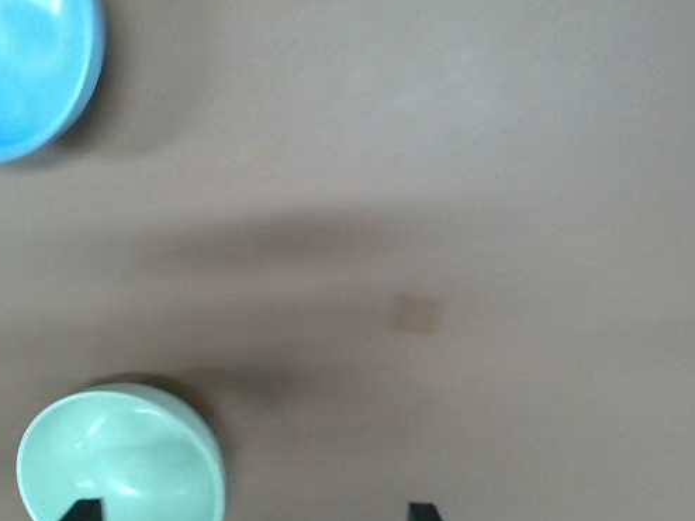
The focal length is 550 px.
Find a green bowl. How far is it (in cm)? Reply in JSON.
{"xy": [128, 447], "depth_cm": 36.6}
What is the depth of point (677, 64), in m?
0.288
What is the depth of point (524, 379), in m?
0.347
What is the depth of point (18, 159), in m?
0.337
